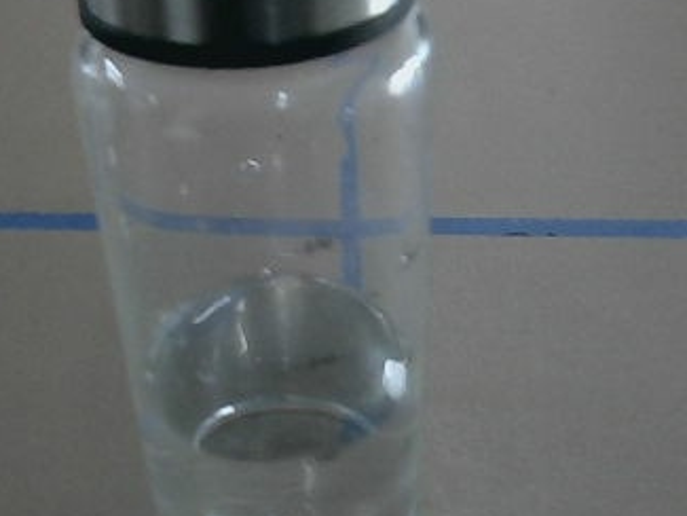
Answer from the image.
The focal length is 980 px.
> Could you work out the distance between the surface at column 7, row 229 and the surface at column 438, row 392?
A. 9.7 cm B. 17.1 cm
B
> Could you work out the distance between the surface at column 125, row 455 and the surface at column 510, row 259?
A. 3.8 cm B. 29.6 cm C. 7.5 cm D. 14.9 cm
D
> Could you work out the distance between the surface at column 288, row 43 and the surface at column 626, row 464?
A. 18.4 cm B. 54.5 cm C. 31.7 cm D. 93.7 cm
A
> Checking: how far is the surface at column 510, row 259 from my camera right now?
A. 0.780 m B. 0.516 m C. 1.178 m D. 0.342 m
D
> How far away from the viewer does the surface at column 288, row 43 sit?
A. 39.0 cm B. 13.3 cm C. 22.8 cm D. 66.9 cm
B
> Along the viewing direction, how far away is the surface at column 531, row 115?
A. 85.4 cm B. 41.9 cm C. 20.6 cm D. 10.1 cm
B
